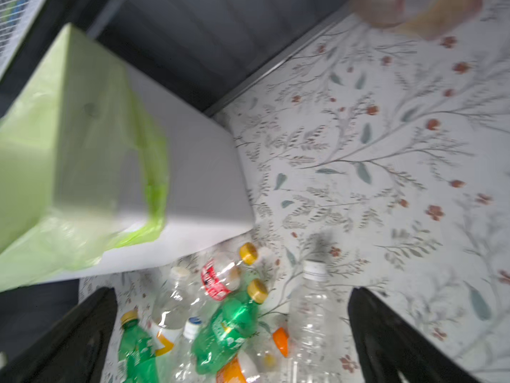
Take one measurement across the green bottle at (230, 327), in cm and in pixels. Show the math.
Physical span: about 5.7 cm
Opposite edges: (213, 314), (245, 338)
Span in the image = sqrt((245 - 213)^2 + (338 - 314)^2) = 40 px
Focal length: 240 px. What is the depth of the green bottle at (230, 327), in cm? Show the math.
Depth = focal length * physical span / span in the image = 240 * 5.7 / 40 = 34.2 cm
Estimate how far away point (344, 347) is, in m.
0.313
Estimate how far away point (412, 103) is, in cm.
32.9
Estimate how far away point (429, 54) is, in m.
0.329
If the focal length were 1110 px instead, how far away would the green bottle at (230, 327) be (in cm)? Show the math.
Depth = focal length * physical span / span in the image = 1110 * 5.7 / 40 = 158.2 cm
